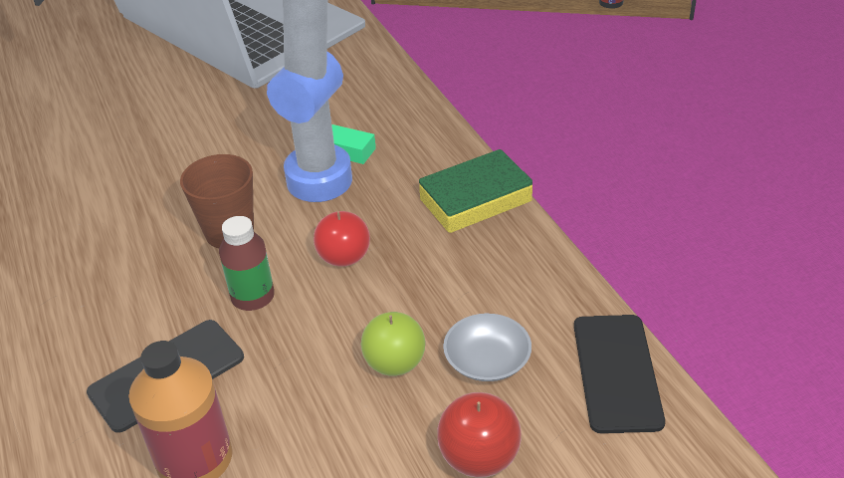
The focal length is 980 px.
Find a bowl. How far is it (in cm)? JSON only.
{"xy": [487, 347], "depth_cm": 97.2}
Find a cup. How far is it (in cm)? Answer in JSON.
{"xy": [217, 183], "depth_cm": 111.3}
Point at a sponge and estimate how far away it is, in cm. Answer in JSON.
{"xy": [475, 190], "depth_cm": 111.1}
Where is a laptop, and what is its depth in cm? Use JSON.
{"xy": [221, 36], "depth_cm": 130.1}
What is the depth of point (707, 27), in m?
2.61
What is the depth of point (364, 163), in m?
1.21
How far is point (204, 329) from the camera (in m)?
1.00
